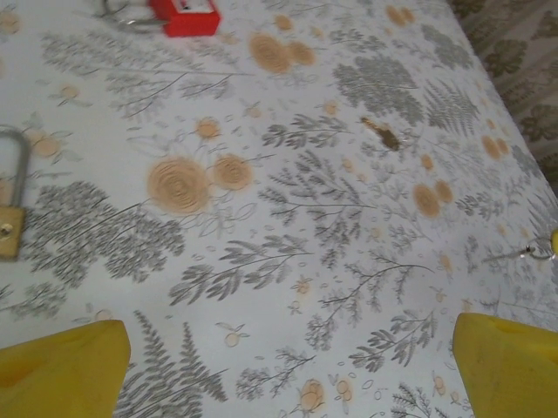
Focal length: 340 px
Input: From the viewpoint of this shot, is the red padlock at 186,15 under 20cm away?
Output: No.
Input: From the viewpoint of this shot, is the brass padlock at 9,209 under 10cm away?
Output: No.
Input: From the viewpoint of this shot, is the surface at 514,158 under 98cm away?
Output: Yes.
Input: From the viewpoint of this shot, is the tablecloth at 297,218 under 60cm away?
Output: Yes.
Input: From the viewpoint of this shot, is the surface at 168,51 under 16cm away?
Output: No.
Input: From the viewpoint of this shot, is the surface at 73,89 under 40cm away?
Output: Yes.
